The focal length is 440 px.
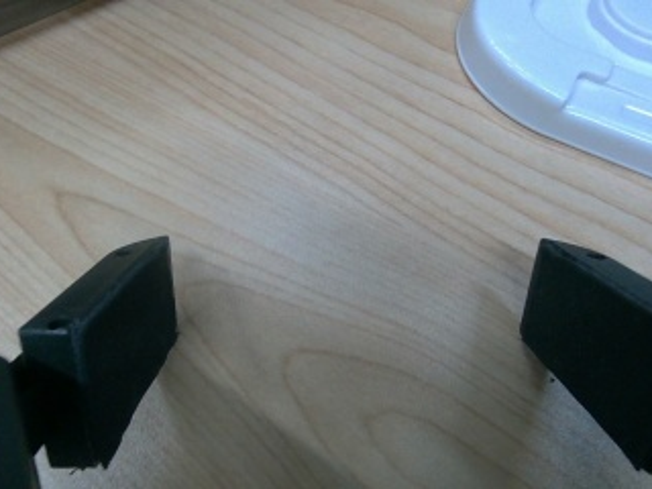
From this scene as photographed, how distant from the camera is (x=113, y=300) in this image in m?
0.065

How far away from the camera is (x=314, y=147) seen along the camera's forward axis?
0.412ft

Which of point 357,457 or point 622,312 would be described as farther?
point 357,457

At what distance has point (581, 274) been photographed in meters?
0.076

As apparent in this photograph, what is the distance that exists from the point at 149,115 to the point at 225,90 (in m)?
0.024

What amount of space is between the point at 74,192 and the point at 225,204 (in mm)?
41

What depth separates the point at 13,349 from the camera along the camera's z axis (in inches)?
3.77

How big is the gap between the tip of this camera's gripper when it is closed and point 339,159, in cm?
3.4

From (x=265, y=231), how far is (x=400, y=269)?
0.035m

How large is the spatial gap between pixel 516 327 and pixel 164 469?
0.269 ft

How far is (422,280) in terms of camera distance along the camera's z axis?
0.108 metres

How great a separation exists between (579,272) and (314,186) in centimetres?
6.6

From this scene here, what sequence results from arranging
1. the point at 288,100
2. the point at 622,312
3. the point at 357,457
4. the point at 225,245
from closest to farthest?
the point at 622,312 < the point at 357,457 < the point at 225,245 < the point at 288,100

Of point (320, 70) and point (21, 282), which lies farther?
point (320, 70)

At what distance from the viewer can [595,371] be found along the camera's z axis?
0.241 feet

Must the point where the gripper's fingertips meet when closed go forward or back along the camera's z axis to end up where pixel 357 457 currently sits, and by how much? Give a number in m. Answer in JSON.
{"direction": "back", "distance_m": 0.024}

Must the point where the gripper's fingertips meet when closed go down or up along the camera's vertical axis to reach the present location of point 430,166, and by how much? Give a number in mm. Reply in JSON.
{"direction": "up", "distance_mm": 30}

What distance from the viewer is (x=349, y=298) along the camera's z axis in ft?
0.344

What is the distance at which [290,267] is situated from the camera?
108 millimetres

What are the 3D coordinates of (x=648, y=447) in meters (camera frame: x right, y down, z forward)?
(0.046, 0.029, 0.065)

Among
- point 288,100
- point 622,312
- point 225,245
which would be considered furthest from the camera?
point 288,100

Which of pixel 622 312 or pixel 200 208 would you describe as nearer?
pixel 622 312

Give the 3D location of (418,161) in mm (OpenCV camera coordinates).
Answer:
(26, -23, 124)

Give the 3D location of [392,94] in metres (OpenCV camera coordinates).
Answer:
(0.020, -0.046, 0.136)

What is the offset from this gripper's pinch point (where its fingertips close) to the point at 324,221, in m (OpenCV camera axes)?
(-0.004, -0.015, 0.002)

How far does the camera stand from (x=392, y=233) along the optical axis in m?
0.114

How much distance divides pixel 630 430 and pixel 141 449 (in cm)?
8.6
